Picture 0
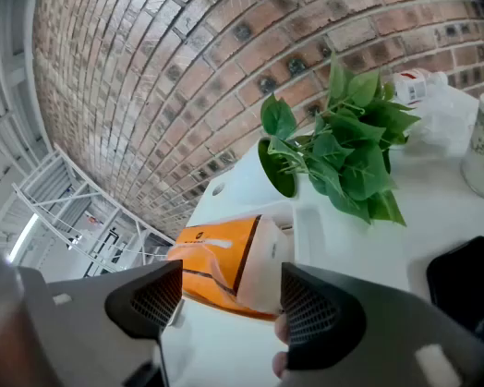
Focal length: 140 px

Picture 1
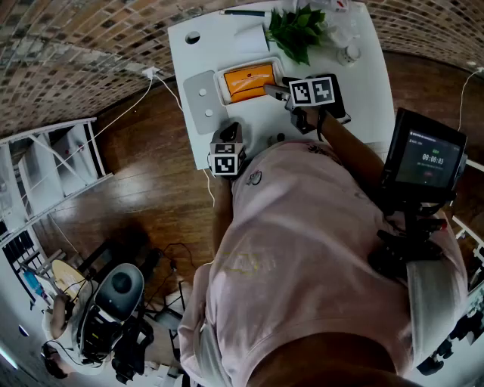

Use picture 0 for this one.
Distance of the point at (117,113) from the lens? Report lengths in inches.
about 16 inches
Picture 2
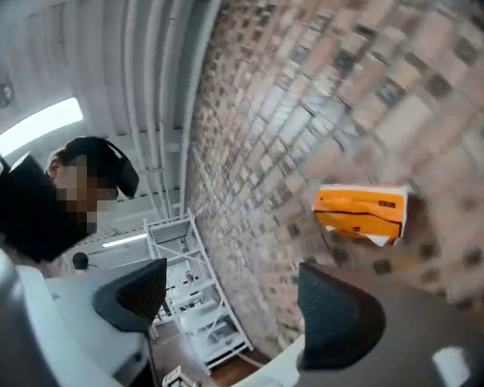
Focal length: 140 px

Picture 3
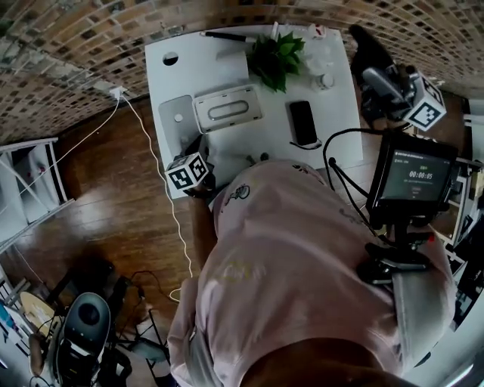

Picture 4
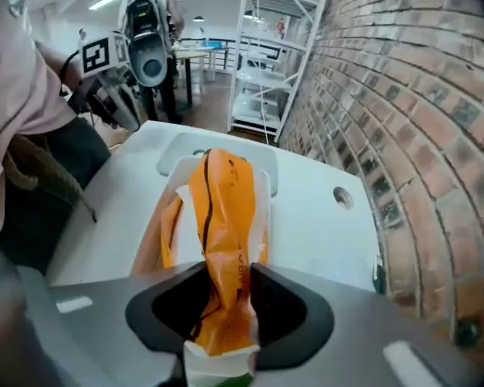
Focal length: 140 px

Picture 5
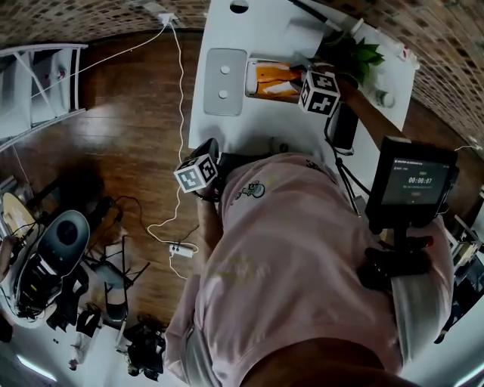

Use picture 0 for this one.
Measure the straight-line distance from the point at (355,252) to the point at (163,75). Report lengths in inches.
about 21 inches
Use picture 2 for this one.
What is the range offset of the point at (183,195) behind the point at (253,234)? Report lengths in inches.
about 51 inches
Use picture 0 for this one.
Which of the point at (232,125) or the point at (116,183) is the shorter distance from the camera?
the point at (232,125)
